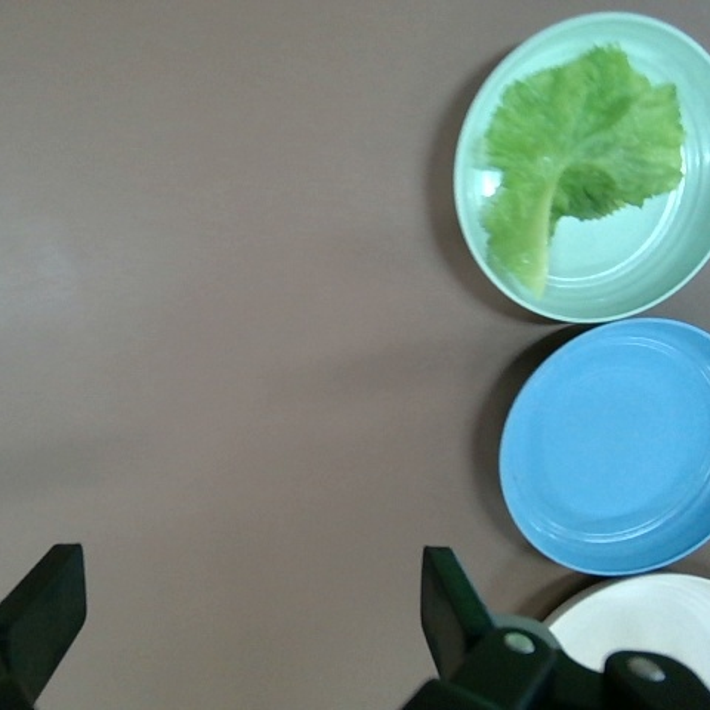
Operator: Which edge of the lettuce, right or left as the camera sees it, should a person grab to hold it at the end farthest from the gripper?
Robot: right
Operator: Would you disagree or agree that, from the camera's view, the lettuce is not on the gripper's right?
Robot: disagree
